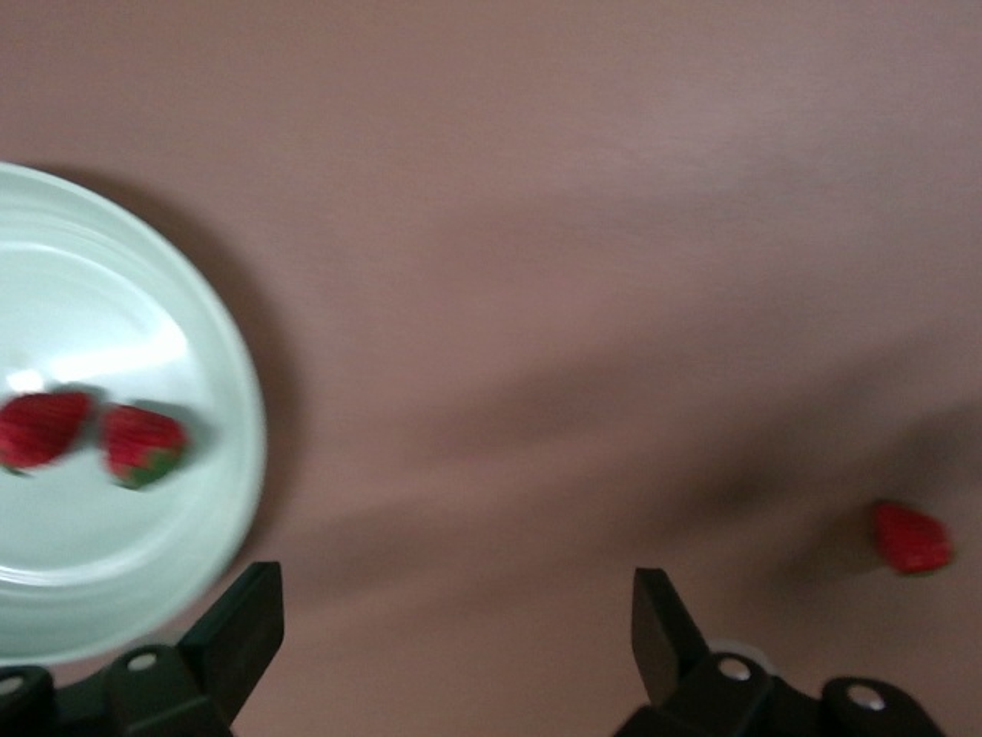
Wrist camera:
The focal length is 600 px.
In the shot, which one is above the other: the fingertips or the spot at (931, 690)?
the fingertips
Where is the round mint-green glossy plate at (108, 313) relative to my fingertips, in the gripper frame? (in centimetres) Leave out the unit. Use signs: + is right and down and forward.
[-15, -8, 8]
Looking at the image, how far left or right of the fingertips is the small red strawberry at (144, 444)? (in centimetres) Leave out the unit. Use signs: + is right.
-13
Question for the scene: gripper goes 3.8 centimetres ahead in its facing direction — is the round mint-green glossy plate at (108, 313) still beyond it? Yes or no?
yes
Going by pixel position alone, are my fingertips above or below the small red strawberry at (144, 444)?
below
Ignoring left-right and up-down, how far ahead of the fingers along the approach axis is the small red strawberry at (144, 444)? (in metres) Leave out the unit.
0.07
